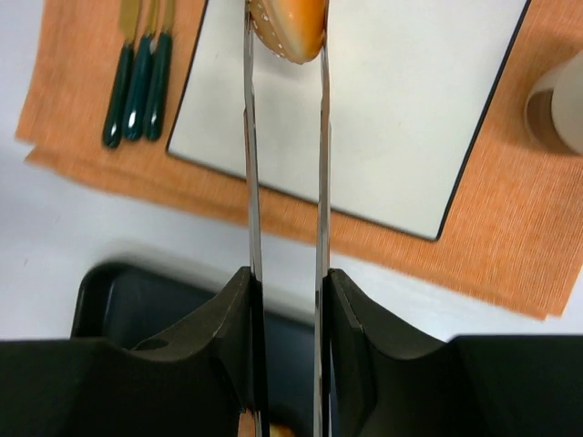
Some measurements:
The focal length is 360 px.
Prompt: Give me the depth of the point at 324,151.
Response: roughly 10.6 inches

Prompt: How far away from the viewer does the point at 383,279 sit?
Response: roughly 11.7 inches

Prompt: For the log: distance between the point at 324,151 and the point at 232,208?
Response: roughly 3.3 inches

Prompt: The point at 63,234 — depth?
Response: roughly 12.8 inches

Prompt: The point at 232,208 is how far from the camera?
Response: roughly 11.2 inches

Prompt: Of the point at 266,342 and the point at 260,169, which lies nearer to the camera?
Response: the point at 260,169

